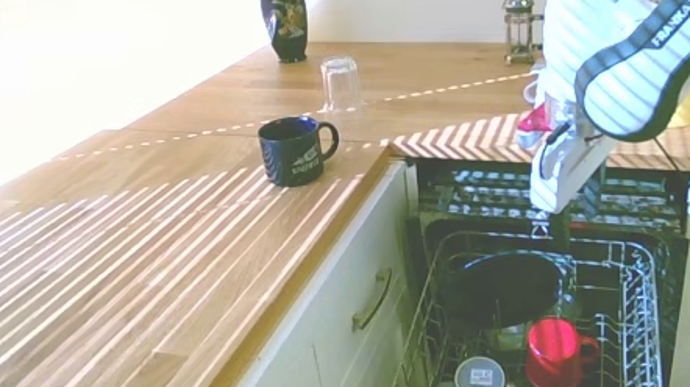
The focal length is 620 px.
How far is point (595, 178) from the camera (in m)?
0.84
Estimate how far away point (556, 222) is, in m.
0.79
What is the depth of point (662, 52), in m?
0.55
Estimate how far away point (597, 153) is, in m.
0.79
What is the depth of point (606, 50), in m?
0.58
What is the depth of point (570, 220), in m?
0.79
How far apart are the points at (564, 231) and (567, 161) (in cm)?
11.9
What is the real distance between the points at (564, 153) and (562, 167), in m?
0.02
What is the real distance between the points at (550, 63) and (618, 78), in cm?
14.5
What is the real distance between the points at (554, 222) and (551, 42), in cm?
24.0
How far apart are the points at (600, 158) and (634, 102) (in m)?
0.24
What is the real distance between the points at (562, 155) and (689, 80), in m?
0.16
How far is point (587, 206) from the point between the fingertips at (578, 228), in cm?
4.2
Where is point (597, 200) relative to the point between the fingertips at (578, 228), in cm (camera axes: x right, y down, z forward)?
2.8, -3.7, 1.0
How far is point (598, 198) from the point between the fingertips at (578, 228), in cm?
5.0
